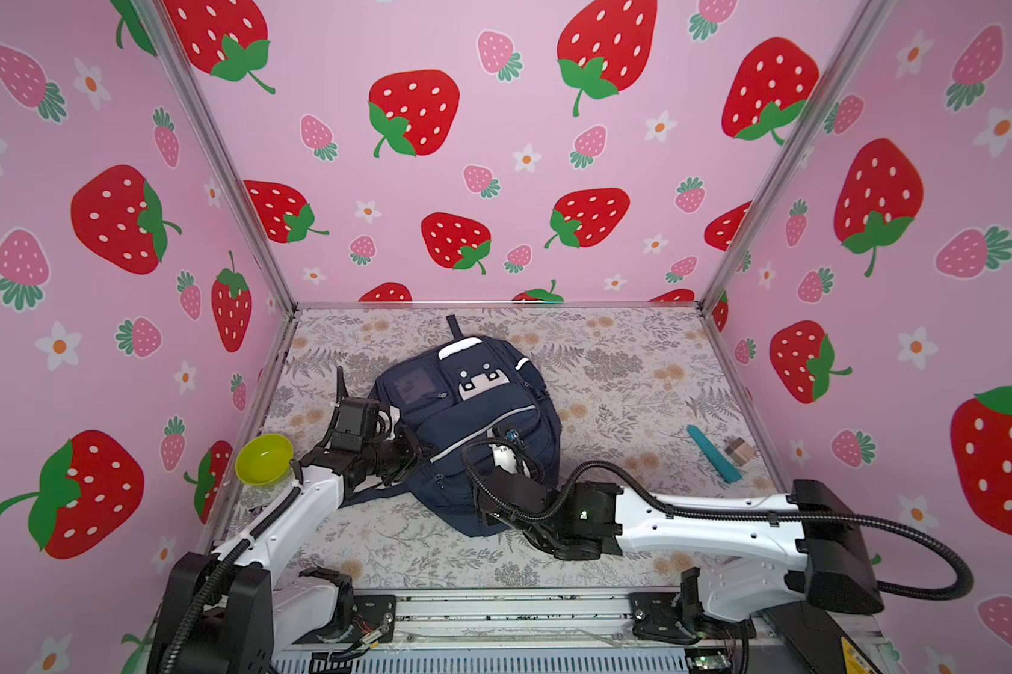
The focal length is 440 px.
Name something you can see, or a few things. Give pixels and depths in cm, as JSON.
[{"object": "green bowl", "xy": [259, 459], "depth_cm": 92.1}]
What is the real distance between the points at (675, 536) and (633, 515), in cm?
4.6
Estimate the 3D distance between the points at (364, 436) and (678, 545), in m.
0.462
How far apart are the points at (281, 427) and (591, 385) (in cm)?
73.7
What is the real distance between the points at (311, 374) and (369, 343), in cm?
16.3
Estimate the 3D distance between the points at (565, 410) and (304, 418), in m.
0.605
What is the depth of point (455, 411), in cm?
93.6
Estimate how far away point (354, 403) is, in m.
0.683
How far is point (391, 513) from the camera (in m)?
0.877
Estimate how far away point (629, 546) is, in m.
0.505
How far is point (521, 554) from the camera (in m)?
0.825
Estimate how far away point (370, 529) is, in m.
0.857
